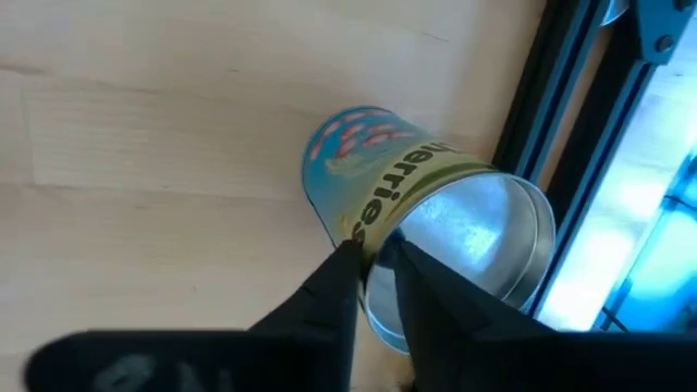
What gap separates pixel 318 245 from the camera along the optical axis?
19.8 centimetres

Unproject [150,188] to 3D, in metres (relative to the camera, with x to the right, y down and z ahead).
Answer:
(-0.091, -0.002, 0.161)

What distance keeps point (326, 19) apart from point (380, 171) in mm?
81

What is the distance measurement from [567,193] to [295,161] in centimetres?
17.0

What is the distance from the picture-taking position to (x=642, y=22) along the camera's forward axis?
17.6cm

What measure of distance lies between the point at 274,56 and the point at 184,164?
6.5 cm

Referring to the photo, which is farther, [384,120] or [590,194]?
[590,194]

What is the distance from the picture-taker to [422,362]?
8.8cm

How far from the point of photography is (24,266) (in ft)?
0.519

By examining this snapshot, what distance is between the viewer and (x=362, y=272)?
98 millimetres

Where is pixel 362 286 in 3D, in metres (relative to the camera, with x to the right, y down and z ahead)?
(0.004, 0.025, 0.095)

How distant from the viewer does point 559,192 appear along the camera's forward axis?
0.220m

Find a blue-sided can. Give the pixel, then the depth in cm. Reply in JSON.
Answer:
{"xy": [375, 179], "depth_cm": 11.7}

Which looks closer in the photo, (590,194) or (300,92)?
(300,92)

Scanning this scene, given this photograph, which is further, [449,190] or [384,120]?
[384,120]

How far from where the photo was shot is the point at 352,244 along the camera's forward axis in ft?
0.311

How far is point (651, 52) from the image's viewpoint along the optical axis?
7.17 inches
